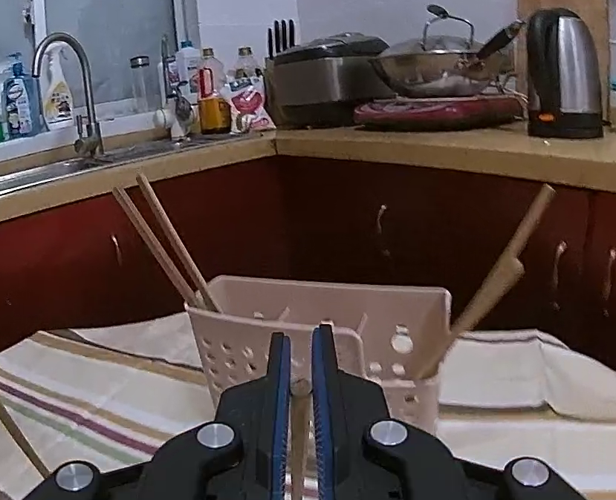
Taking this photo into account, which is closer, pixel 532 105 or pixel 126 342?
pixel 126 342

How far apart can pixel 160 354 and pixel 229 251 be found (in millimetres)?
492

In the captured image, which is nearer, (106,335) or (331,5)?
(106,335)

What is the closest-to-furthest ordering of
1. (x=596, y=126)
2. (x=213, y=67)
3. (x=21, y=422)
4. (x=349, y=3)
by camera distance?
(x=21, y=422) < (x=596, y=126) < (x=213, y=67) < (x=349, y=3)

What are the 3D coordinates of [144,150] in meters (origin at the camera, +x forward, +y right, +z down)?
(1.115, -0.426, -0.256)

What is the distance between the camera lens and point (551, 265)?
23.41 inches

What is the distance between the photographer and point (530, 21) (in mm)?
623

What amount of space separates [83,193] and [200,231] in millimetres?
279

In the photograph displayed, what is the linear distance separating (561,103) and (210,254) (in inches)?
30.43

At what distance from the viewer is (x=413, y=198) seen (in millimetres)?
778

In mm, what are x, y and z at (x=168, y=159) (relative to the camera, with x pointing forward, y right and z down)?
(886, -284, -183)

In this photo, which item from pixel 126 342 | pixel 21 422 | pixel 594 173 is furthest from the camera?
pixel 126 342

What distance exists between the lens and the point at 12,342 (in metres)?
0.737

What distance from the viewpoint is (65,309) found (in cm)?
80.1

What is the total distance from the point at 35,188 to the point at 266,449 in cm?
82.0

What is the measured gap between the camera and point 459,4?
1.128 meters

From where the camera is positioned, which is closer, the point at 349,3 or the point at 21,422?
the point at 21,422

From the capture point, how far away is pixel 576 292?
1.880 feet

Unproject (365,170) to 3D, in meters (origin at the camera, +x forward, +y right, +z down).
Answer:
(0.850, 0.110, -0.149)

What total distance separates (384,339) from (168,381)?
0.874ft

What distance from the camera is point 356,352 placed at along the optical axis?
0.280m

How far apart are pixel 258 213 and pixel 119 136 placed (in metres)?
0.620

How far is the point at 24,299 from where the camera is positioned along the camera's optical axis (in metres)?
0.744
